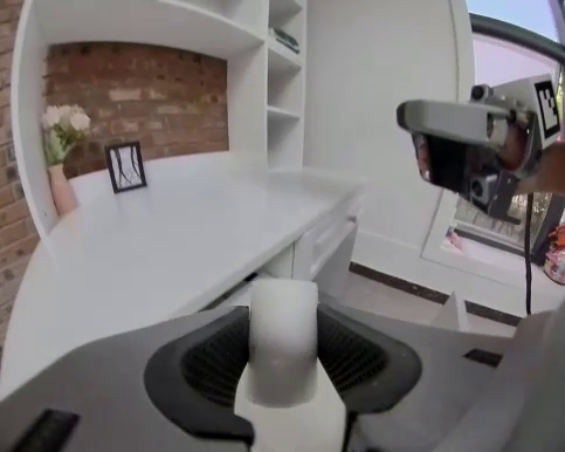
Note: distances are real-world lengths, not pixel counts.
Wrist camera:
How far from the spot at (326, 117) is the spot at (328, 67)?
~33.2cm
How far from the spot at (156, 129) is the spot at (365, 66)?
~113.3cm
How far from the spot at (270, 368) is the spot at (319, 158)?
~116.5cm
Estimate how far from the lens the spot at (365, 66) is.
~73.0cm
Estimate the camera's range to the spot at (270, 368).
~9.5cm
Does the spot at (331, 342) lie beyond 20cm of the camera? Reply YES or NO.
NO
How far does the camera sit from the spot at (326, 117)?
~97.4cm
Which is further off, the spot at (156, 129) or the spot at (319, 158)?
The spot at (319, 158)
